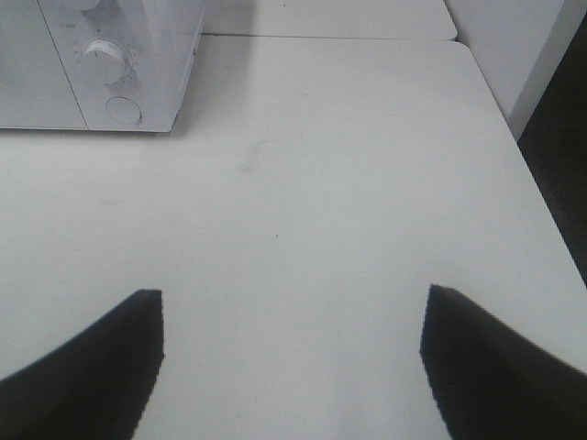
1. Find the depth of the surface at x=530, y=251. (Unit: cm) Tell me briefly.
44.6 cm from the camera.
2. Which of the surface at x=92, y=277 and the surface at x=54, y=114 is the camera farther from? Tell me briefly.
The surface at x=54, y=114 lies farther out.
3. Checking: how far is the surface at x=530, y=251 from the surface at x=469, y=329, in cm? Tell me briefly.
My estimate is 40.1 cm.
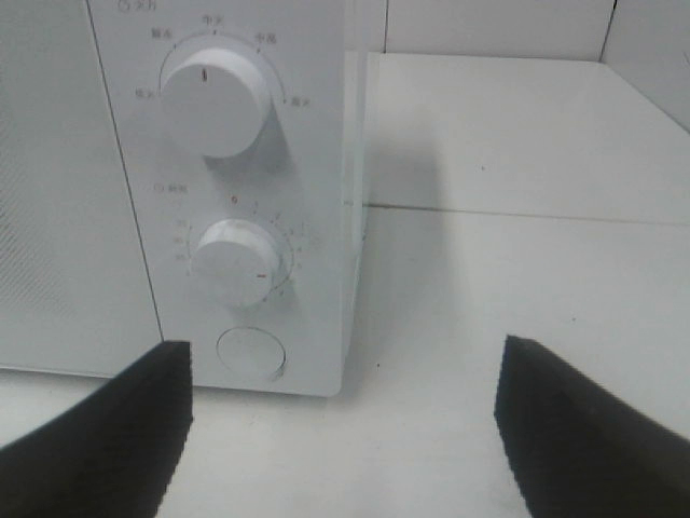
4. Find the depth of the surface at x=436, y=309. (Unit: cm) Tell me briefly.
38.7 cm from the camera.
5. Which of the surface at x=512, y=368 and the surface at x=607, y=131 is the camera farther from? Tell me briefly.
The surface at x=607, y=131 lies farther out.
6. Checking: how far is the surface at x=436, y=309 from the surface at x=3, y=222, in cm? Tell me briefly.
My estimate is 26.8 cm.
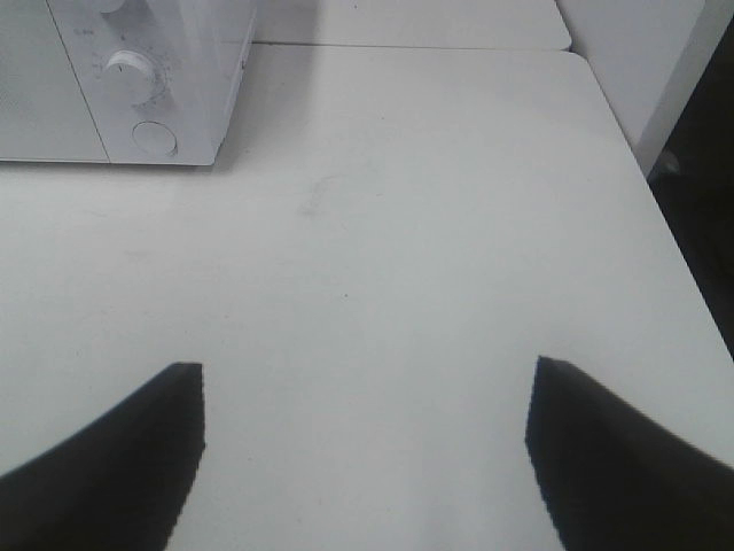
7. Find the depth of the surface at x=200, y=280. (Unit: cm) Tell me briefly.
45.4 cm from the camera.
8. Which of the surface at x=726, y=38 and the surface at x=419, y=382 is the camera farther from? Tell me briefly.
The surface at x=726, y=38 lies farther out.
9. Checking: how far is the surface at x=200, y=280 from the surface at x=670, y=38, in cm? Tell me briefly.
My estimate is 47.0 cm.
